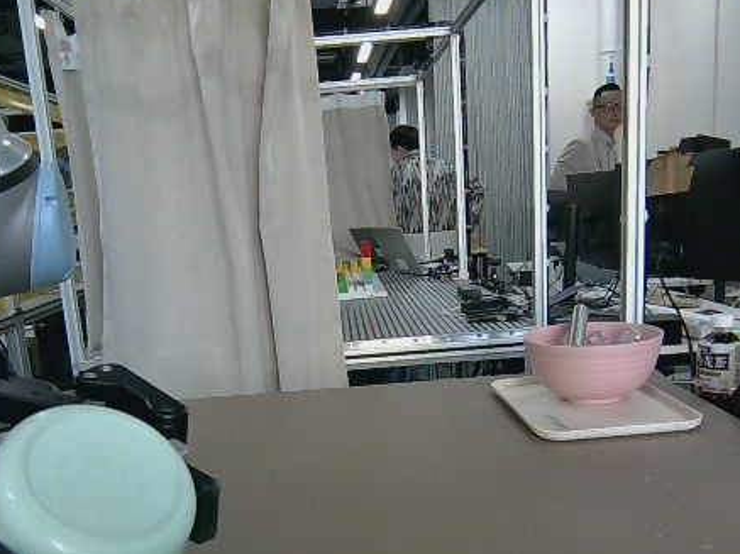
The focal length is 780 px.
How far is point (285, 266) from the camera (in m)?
1.897
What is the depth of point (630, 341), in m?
1.199
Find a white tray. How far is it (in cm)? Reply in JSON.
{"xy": [647, 412], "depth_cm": 107.2}
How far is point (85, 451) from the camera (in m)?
0.254
